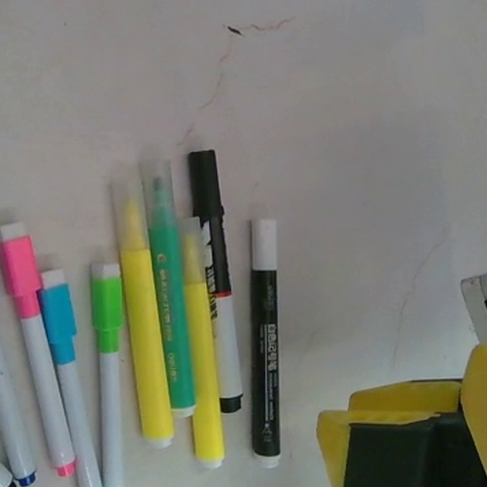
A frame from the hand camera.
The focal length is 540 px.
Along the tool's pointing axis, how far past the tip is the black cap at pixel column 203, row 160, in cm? 20.6 centimeters
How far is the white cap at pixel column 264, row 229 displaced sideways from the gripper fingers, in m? Right 0.039 meters
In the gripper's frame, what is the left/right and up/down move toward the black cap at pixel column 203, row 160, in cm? Right 0.1 centimeters, down 5.3 centimeters
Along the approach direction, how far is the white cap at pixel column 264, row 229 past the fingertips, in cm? 21.6 centimeters
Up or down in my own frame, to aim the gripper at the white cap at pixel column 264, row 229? Down
